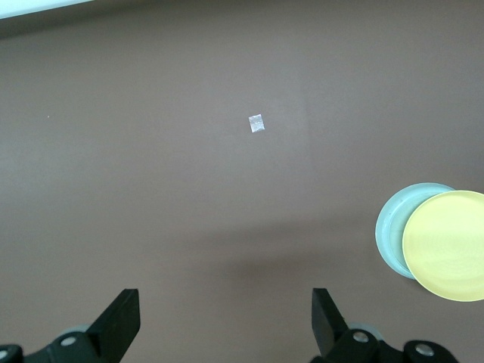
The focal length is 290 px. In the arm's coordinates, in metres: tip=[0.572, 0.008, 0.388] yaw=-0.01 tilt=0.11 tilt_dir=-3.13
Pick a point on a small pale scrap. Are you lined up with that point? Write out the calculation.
Small pale scrap: at (256, 123)
Spot straight below the gripper: (261, 198)
Gap right in the image ≈ -0.007 m
Gap up in the image ≈ 0.140 m
Image right, in the arm's axes = (cos(yaw), sin(yaw)) = (cos(-0.01), sin(-0.01)) = (1.000, -0.010)
Image up, in the arm's axes = (-sin(yaw), cos(yaw)) = (0.010, 1.000)
Move = gap right * image right + gap up * image up = -0.007 * (1.000, -0.010) + 0.140 * (0.010, 1.000) = (-0.006, 0.140) m
New position = tip + move = (0.572, 0.008) + (-0.006, 0.140) = (0.566, 0.148) m
Distance to move = sqrt((-0.006)^2 + 0.140^2) = 0.140 m
Lined up (within 0.02 m)? 0.140 >= 0.02, so no
